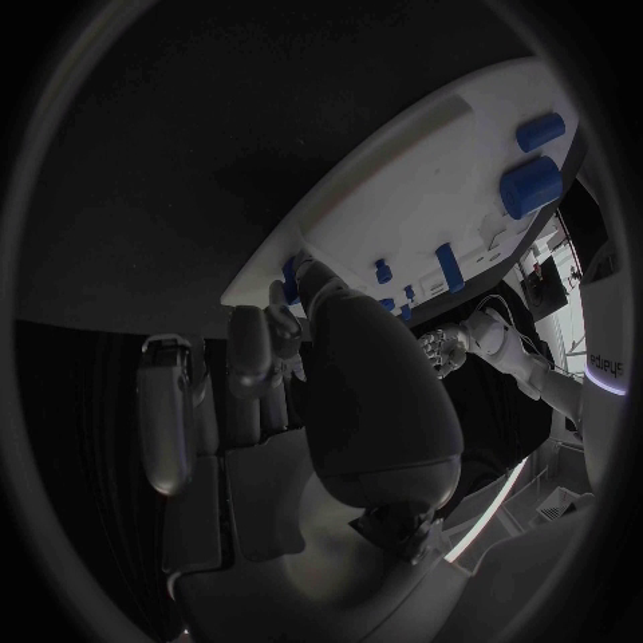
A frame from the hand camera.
Could you tell me how far apart the spot at pixel (x=389, y=148) and the spot at pixel (x=174, y=311) really are, in millimeters? Leave out the unit.
215

Judging by depth only, is the spot at pixel (x=174, y=311) nearer to the viewer than the spot at pixel (x=326, y=133)?
No

Which lies at the greater depth: the spot at pixel (x=292, y=118) or the spot at pixel (x=383, y=217)?
spot at pixel (x=383, y=217)

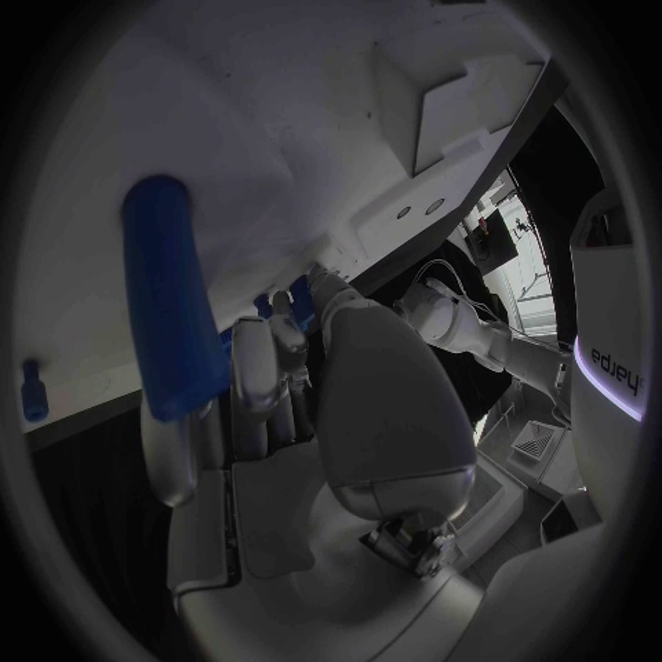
Could you tell me how far apart the spot at pixel (x=301, y=214) and the spot at pixel (x=484, y=342) really are, in millimeters? Leave out the unit.
501

Judging by depth only, is the spot at pixel (x=346, y=178) nearer to the viewer than the spot at pixel (x=484, y=342)?
Yes

Which lies at the greater depth: the spot at pixel (x=275, y=272) or the spot at pixel (x=301, y=214)?
spot at pixel (x=275, y=272)

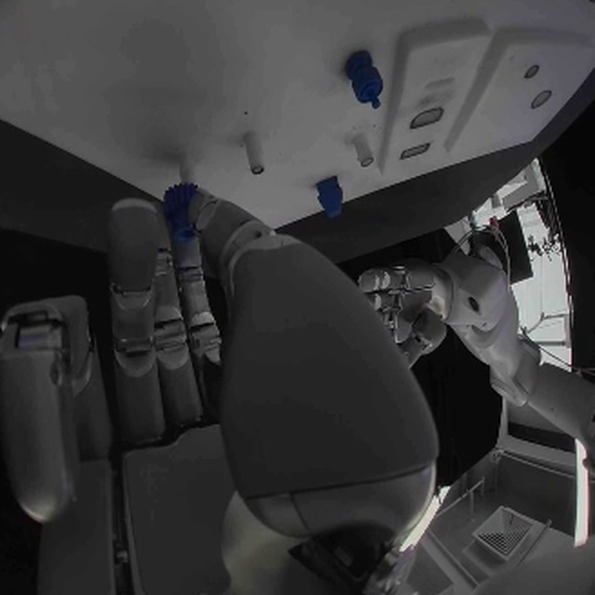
Could you tell me how far apart the spot at pixel (x=118, y=140) and the spot at pixel (x=120, y=184) really are, in millimeters? Leave out the unit.
34

Judging by depth only, is the spot at pixel (x=367, y=205) nearer to the viewer than the spot at pixel (x=401, y=95)?
No

Which lies at the greater depth: the spot at pixel (x=243, y=156) or the spot at pixel (x=345, y=31)?
spot at pixel (x=243, y=156)

